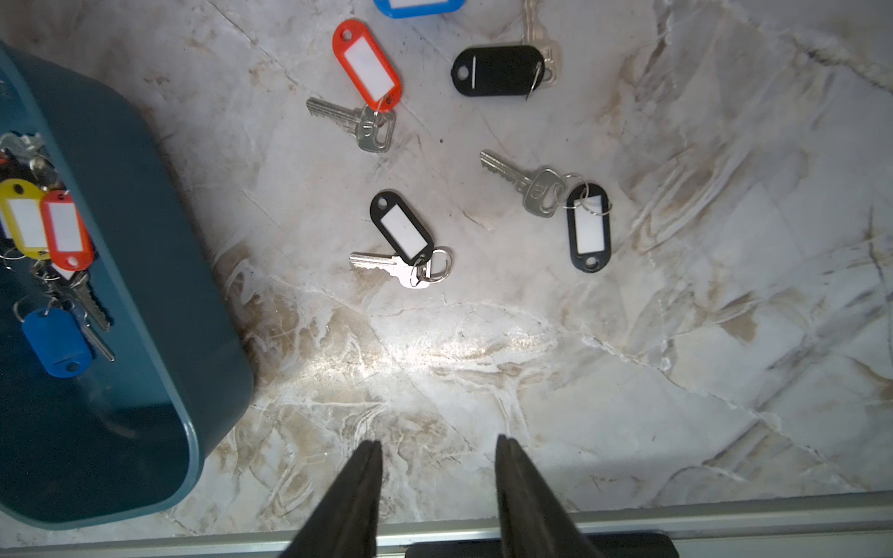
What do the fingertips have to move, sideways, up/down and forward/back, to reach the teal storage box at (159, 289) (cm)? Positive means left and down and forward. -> +14.7, -1.0, +7.9
